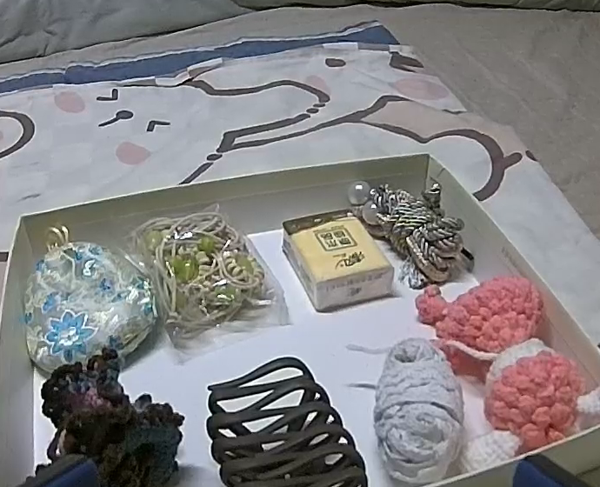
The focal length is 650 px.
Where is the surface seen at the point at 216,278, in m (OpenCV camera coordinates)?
(-0.052, 0.022, 0.407)

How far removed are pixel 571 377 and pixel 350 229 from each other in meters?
0.194

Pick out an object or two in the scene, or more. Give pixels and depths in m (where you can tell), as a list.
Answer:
- yellow box (337,256): 0.423 m
- striped rope charm (422,235)
- shallow white box (3,357): 0.334 m
- dark crochet scrunchie (111,426): 0.272 m
- blue floral pouch (88,308): 0.382 m

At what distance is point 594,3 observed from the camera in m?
1.001

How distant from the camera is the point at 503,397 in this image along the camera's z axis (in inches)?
12.10

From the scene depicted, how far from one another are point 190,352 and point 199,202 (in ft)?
0.403

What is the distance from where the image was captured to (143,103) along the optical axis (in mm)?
661

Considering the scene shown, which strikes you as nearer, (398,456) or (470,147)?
(398,456)

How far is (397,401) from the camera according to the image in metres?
0.311

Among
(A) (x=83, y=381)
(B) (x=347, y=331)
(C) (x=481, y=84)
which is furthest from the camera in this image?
(C) (x=481, y=84)

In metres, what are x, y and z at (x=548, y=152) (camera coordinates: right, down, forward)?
(0.255, -0.097, 0.631)

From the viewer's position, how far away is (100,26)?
2.723ft

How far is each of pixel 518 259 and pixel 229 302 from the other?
0.610ft

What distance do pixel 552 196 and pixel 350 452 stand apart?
32.0cm

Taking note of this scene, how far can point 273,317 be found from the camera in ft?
1.363

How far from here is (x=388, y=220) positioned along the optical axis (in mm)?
460

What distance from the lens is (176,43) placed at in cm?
81.9

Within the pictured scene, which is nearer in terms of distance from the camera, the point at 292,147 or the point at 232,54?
the point at 292,147
